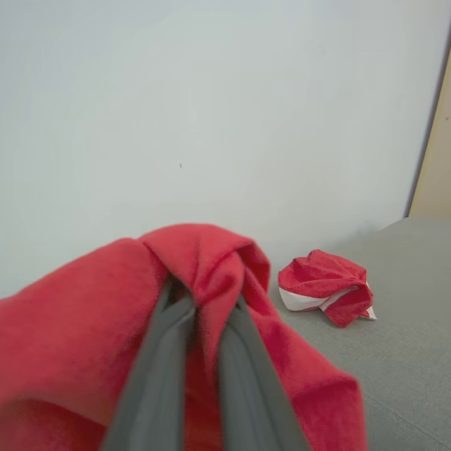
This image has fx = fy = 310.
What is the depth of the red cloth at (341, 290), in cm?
57.8
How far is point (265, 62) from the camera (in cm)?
66.1
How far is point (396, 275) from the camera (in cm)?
67.3
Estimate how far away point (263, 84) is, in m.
0.676
